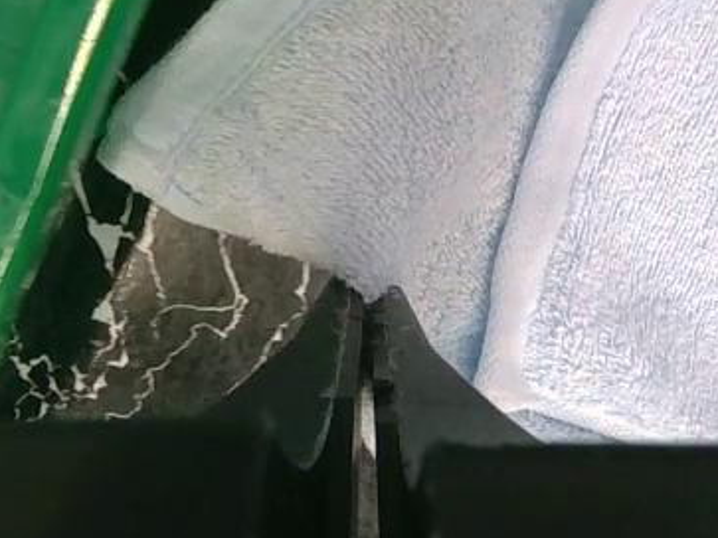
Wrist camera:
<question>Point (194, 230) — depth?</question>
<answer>Point (194, 230) sits about 0.187 m away.</answer>
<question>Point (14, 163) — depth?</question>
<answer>Point (14, 163) sits about 0.175 m away.</answer>
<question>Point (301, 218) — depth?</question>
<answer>Point (301, 218) sits about 0.165 m away.</answer>
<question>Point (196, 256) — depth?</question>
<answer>Point (196, 256) sits about 0.190 m away.</answer>
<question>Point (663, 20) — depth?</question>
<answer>Point (663, 20) sits about 0.163 m away.</answer>
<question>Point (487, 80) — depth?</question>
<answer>Point (487, 80) sits about 0.163 m away.</answer>
